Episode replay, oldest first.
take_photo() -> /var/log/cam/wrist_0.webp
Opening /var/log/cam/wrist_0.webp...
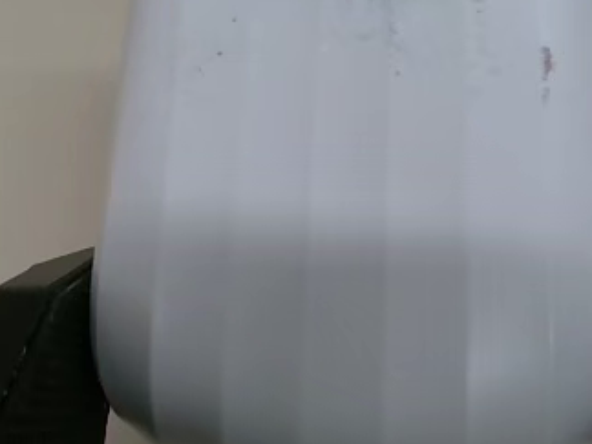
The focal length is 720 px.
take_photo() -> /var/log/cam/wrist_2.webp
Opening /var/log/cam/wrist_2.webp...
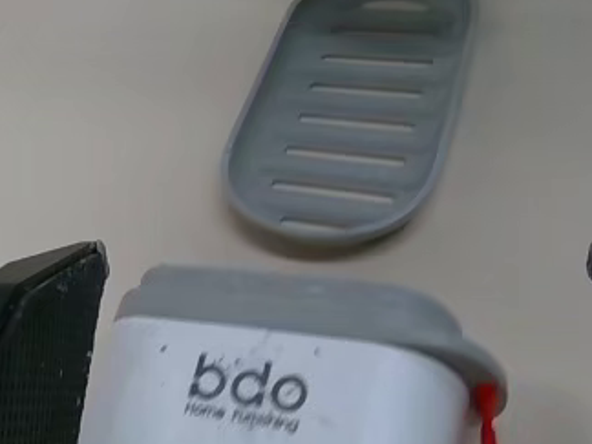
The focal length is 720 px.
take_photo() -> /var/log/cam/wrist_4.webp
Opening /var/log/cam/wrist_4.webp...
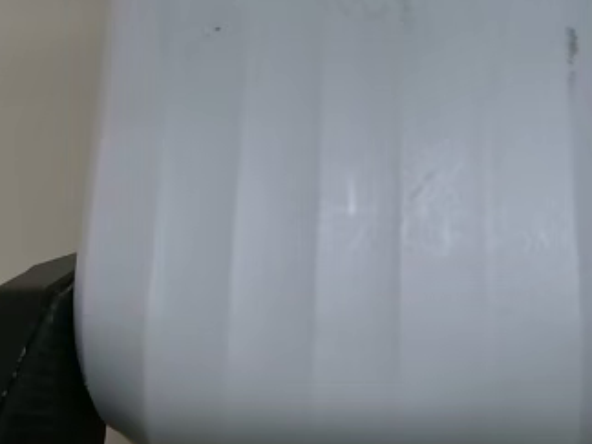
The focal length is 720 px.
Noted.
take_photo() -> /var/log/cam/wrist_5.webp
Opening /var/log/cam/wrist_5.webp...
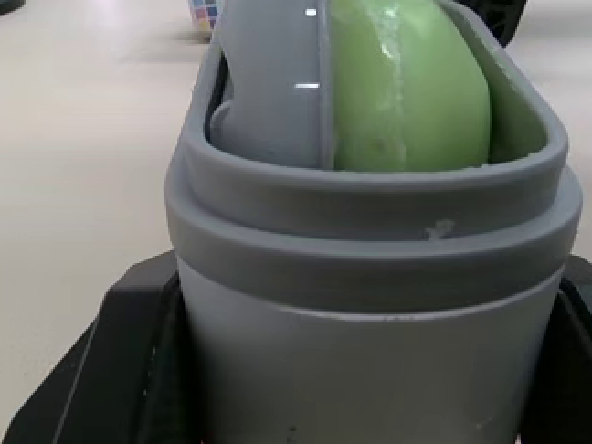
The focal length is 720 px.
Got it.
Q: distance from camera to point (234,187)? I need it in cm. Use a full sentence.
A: Along the camera's viewing axis, point (234,187) is 6.5 centimetres out.
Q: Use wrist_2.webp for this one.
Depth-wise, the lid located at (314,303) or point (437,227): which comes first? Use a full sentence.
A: Of the lid located at (314,303) and point (437,227), the one in front from the camera's view is the lid located at (314,303).
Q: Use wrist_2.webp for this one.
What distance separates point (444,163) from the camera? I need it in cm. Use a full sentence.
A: The distance from the camera to point (444,163) is 17.5 centimetres.
